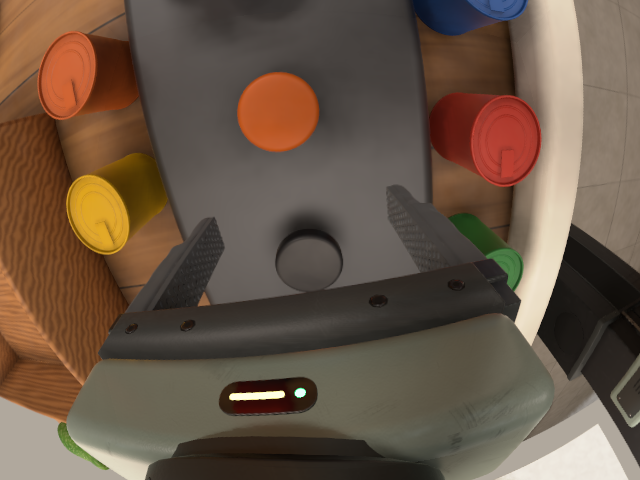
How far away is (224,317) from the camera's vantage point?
0.072 m

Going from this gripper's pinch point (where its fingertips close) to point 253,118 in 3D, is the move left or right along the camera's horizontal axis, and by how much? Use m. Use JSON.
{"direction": "left", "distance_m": 0.036}

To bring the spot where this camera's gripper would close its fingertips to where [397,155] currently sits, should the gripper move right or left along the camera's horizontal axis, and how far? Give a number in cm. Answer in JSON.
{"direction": "right", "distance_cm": 8.0}

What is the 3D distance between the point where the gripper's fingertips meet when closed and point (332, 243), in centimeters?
6.5

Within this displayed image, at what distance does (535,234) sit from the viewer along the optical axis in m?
0.268

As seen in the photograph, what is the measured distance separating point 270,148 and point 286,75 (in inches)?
2.16

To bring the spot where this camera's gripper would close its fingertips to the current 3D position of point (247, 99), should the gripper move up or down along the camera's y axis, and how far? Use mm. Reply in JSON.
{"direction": "up", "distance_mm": 85}

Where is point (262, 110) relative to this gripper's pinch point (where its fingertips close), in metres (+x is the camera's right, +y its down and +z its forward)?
(-0.029, -0.078, 0.006)

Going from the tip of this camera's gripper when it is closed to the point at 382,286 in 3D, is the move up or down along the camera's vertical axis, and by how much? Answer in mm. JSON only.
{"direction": "down", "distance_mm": 26}

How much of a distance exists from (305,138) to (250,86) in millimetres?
56

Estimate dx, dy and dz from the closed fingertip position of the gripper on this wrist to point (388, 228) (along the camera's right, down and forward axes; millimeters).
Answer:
(77, 3, 90)

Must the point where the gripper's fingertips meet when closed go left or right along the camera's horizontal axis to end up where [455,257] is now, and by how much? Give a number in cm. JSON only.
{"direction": "right", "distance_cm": 6.0}

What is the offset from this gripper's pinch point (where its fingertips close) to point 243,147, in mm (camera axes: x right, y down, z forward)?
(-53, -64, 49)

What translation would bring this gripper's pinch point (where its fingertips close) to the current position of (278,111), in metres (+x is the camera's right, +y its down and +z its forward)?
(-0.018, -0.077, 0.007)

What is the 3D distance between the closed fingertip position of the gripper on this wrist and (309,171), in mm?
76

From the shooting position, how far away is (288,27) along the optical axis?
0.189 metres

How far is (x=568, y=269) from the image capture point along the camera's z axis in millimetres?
549

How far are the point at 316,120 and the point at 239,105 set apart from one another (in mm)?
57

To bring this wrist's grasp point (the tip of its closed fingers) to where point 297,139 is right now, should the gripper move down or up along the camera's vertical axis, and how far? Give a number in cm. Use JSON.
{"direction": "up", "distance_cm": 5.8}

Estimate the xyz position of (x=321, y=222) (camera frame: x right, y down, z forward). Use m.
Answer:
(0.001, -0.016, 0.269)
